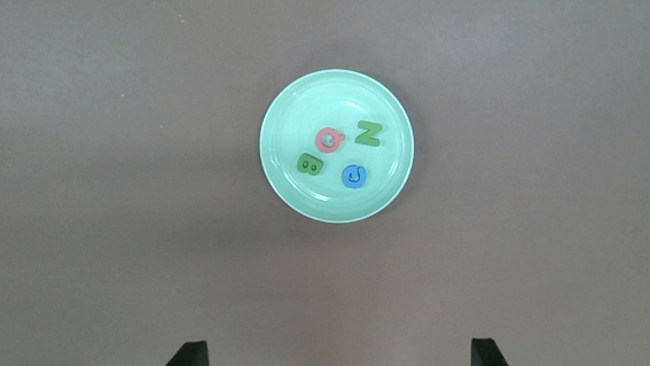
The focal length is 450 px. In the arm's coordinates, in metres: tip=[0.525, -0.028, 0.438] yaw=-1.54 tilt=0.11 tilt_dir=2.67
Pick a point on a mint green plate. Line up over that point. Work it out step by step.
Mint green plate: at (337, 146)
Spot straight below the gripper: (374, 161)
Error right in the image ≈ -0.049 m
Error up in the image ≈ 0.022 m
Image right, in the arm's axes = (cos(yaw), sin(yaw)) = (cos(-1.54), sin(-1.54)) = (0.031, -1.000)
Image up, in the arm's axes = (-sin(yaw), cos(yaw)) = (1.000, 0.031)
Move = error right × image right + error up × image up = -0.049 × (0.031, -1.000) + 0.022 × (1.000, 0.031) = (0.020, 0.050) m
Goal = tip + move = (0.525, -0.028) + (0.020, 0.050) = (0.545, 0.022) m
Distance to move = √(0.020² + 0.050²) = 0.054 m
Already lined up (within 0.02 m)? 0.054 ≥ 0.02, so no
